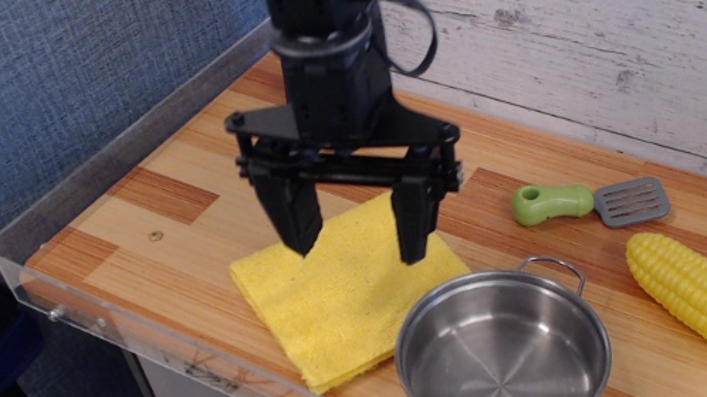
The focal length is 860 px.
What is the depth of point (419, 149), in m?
0.360
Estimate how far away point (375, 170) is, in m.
0.366
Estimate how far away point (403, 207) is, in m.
0.363
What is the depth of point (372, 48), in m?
0.350
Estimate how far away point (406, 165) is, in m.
0.358
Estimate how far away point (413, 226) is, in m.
0.370
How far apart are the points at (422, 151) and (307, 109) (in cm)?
5.0
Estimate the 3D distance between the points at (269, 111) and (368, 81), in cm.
5.1
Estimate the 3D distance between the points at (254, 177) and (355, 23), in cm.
8.5
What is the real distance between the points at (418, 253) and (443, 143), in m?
0.057
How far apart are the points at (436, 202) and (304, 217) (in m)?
0.063
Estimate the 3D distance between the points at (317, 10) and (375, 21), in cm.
4.2
